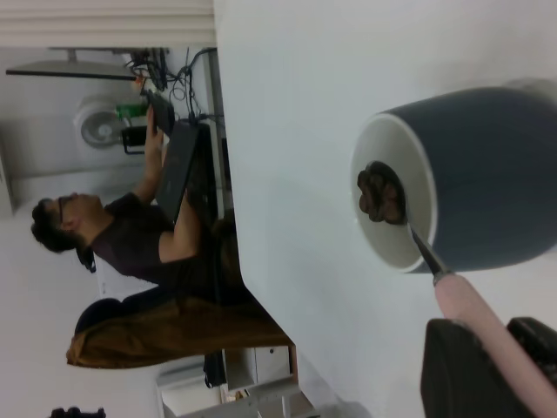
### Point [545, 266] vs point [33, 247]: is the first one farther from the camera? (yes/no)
No.

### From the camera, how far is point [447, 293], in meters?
Around 0.131m.

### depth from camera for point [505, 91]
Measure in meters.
Around 0.262m.

